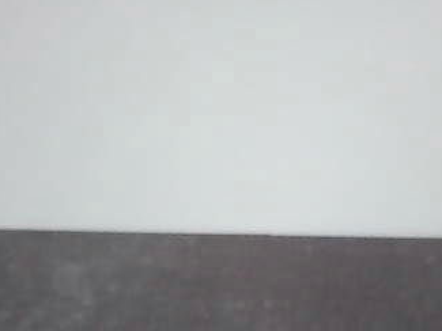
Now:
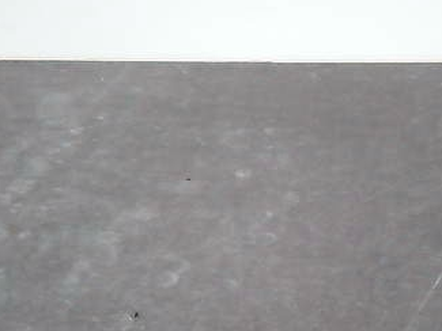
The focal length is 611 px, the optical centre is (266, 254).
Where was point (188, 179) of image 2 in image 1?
out of view
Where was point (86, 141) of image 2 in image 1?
[96, 313]
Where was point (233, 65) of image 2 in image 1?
[235, 238]
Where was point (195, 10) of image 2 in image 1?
[202, 190]
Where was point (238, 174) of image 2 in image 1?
out of view
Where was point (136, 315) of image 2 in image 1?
out of view
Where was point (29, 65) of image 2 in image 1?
[47, 236]
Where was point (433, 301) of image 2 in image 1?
out of view
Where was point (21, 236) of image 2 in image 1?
out of view
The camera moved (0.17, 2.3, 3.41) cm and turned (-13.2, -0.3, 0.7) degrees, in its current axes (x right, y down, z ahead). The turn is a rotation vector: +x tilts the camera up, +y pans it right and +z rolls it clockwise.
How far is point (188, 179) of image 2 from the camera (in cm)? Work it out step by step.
In image 1: out of view, so can't triangulate
Depth ≈ 46.1 cm
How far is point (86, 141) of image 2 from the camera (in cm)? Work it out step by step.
In image 1: (96, 313)
Lens distortion: small
Without the rotation = (96, 313) rotated by (13.2, 0.3, -0.7) degrees = (99, 174)
Disparity in y = 174 - 141 = 33 px
Pixels from centre = 174 - 254 = -80 px
Depth = (focal length · move down - pixels from centre · move ahead) / disparity = (611 · 2.3 - (-80) · 3.41) / 33 = (1405.3 - (-272.8)) / 33 = 1678.1 / 33 = 50.9 cm
